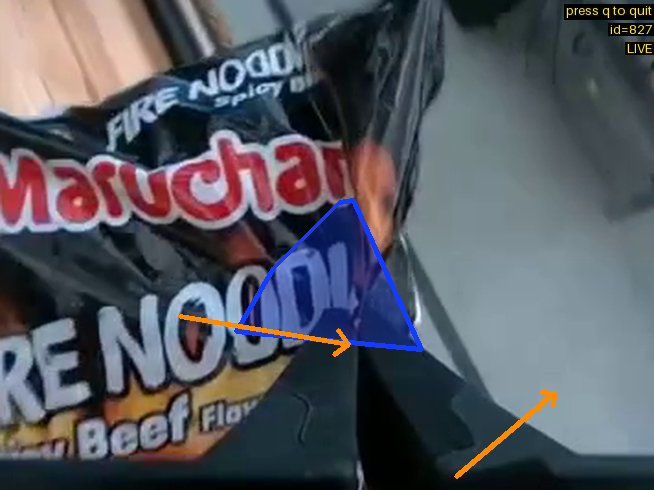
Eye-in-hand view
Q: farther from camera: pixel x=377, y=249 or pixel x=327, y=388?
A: pixel x=377, y=249
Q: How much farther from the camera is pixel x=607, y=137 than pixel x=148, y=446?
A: 2.624 m
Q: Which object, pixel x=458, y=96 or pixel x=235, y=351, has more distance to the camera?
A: pixel x=458, y=96
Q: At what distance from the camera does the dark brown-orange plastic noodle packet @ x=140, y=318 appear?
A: 0.114 m
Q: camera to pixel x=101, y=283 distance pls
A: 0.114 m
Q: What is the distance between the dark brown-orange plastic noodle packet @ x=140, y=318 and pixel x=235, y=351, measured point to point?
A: 0.019 m
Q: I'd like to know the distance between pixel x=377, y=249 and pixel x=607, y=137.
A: 2.955 m
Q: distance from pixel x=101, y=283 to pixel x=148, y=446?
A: 0.033 m
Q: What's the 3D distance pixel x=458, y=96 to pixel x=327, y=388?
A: 2.254 m
